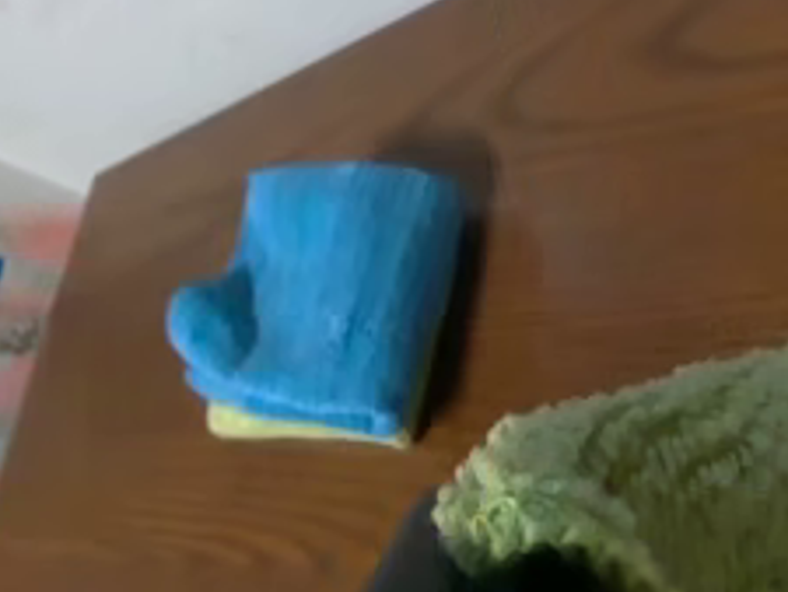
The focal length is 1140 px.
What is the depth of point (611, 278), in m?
0.514
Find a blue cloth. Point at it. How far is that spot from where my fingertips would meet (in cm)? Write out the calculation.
Where the fingertips would meet: at (473, 573), depth ≈ 9.5 cm
Blue cloth: at (302, 331), depth ≈ 57.4 cm
Ahead = object depth − fingertip depth = 57.4 − 9.5 = 47.9 cm
Right of the fingertips ≈ -8.7 cm
Down from the fingertips ≈ 5.4 cm
Distance = √(ahead² + right² + down²) = √(47.9² + (-8.7)² + 5.4²) = 49.0 cm
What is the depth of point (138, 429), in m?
0.820
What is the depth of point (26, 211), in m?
1.292
